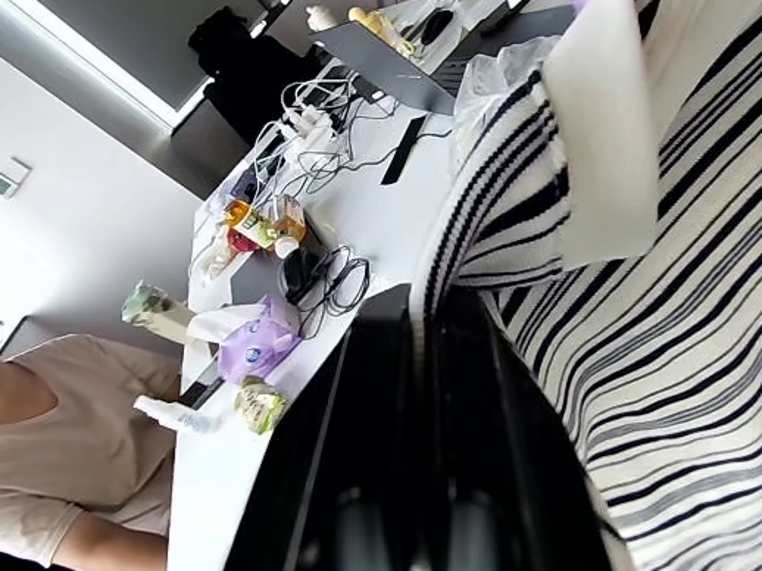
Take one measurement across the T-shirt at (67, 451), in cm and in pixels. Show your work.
Actual size ≈ 37.9 cm
Edge pixels: (61, 540), (75, 336)
Size in the image = sqrt((75 - 61)^2 + (540 - 336)^2) = 204 px
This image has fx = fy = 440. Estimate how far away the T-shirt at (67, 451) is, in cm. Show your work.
Depth = focal length * actual size / size in the image = 440 * 37.9 / 204 = 81.7 cm
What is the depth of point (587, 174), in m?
0.08
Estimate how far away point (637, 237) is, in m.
0.09
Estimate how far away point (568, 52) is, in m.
0.08
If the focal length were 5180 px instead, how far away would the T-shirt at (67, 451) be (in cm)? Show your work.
Depth = focal length * actual size / size in the image = 5180 * 37.9 / 204 = 962.4 cm
